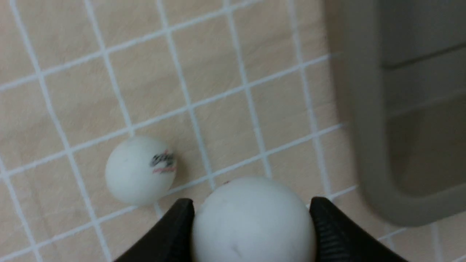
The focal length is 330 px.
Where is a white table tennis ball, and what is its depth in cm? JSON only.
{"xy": [141, 162], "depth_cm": 19.2}
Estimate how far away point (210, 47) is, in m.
0.22
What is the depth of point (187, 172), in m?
0.23
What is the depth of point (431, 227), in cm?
29.4
